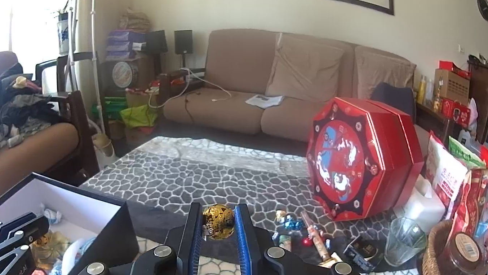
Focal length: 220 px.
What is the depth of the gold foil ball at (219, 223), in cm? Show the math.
Physical size ≈ 2.0 cm
Edges: (217, 204), (221, 239)
Apparent size = sqrt((221 - 217)^2 + (239 - 204)^2) = 35 px
Distance = focal length * physical size / apparent size = 220 * 2.0 / 35 = 12.6 cm
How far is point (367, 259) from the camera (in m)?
0.300
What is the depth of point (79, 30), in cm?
135.6
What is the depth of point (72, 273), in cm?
19.1
